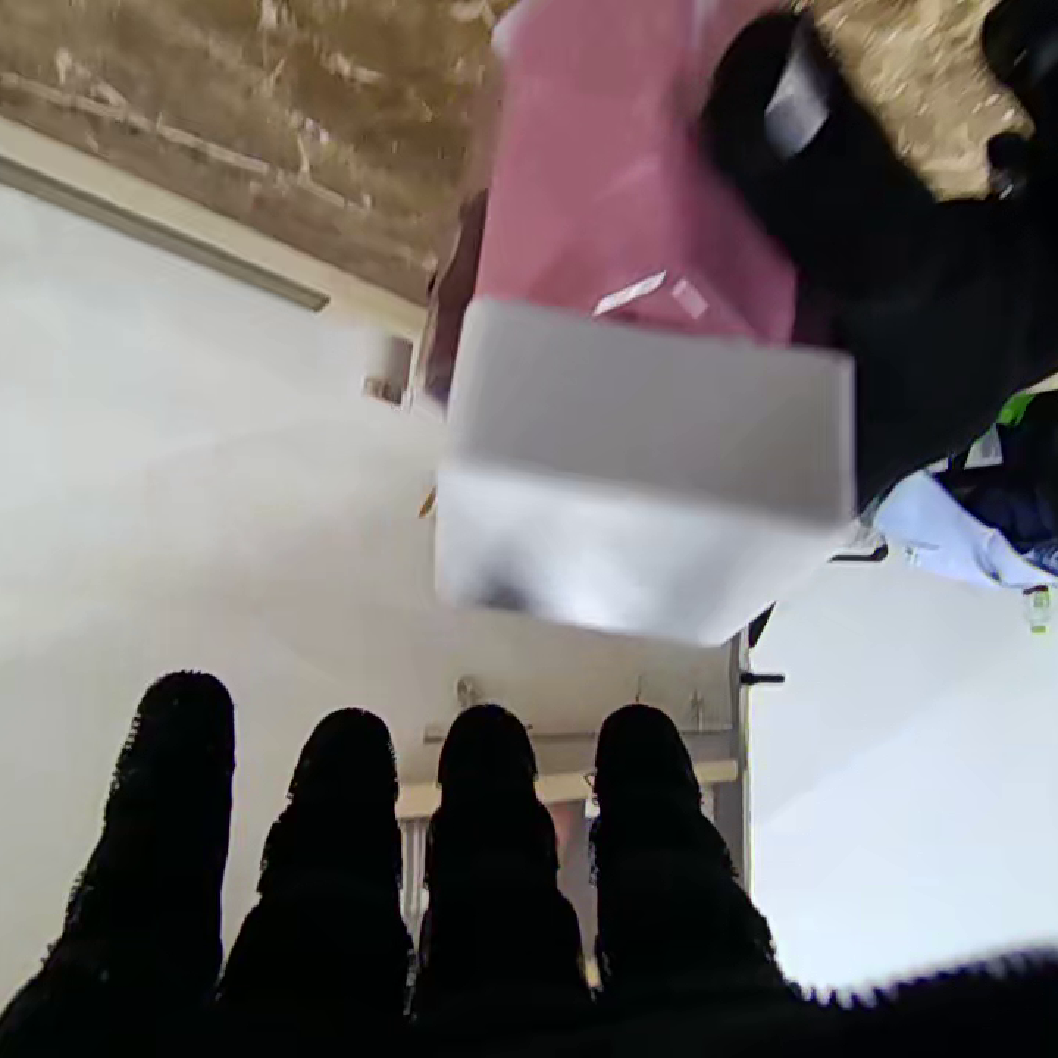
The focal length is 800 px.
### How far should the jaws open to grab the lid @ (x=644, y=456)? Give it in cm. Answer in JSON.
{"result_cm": 5.5}

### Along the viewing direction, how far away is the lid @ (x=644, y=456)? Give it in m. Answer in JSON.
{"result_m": 0.107}

